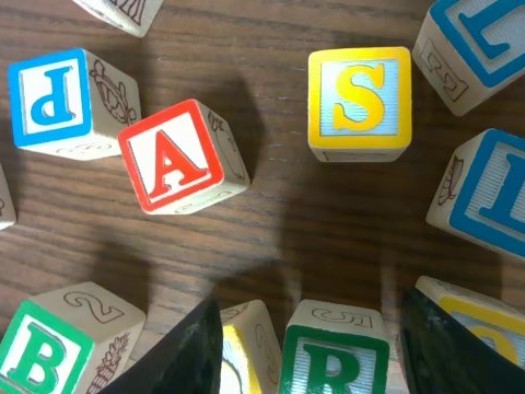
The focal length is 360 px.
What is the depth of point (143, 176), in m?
0.111
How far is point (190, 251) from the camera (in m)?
0.139
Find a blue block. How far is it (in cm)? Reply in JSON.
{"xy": [43, 126], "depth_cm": 11.7}
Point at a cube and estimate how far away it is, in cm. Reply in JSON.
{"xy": [361, 76], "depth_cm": 10.3}
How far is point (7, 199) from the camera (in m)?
0.149
